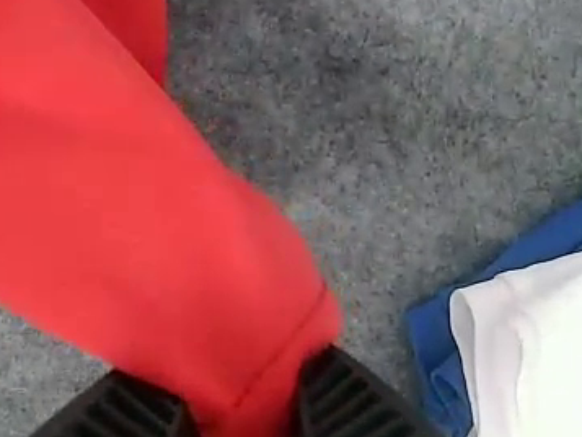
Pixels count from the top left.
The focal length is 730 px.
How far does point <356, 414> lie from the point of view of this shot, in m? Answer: 0.108 meters.
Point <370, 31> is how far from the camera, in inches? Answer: 11.1 inches.
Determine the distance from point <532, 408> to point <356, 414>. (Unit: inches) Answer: 7.1 inches.
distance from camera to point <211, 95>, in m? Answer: 0.273 meters.
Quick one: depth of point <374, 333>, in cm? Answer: 29.4 centimeters.
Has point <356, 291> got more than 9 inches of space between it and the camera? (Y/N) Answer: Y.
